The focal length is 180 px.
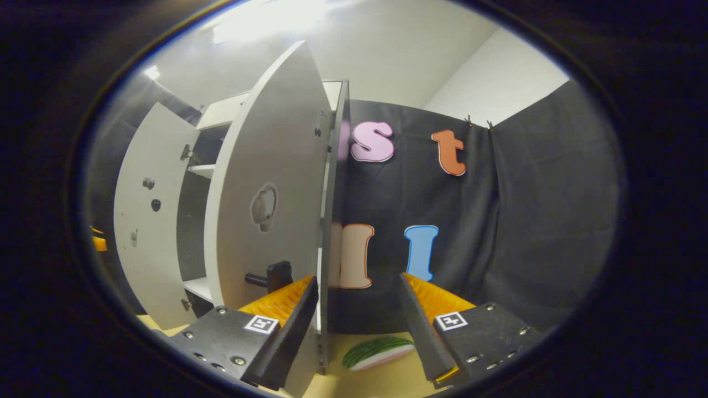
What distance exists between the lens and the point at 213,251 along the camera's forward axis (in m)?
0.079

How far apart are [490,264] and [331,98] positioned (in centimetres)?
107.8

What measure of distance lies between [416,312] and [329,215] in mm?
284

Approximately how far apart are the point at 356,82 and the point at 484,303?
7.949ft

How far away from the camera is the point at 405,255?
2.360 ft

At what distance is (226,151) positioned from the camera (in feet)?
0.302

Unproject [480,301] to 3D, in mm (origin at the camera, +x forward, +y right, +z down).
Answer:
(652, 697, 619)

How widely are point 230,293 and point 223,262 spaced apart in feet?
0.086

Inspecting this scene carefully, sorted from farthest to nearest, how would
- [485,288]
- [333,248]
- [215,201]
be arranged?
[485,288], [333,248], [215,201]

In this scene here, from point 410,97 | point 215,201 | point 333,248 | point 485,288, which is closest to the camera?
point 215,201

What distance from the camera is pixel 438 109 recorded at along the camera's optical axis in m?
1.526

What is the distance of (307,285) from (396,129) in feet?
2.768

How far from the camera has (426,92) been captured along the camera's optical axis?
1.590 meters

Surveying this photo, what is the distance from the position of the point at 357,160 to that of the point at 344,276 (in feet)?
1.881

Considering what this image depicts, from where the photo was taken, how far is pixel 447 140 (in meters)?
0.768

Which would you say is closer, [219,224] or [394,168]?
[219,224]

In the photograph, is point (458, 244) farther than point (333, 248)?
Yes

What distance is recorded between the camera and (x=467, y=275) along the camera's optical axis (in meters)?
0.701

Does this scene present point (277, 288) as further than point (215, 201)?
Yes

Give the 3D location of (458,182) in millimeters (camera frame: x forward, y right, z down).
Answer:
(747, 502, -112)

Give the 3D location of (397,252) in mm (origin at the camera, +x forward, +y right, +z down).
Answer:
(719, 185, 239)

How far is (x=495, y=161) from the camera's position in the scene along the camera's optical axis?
0.731 meters

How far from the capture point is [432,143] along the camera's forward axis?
0.766 meters
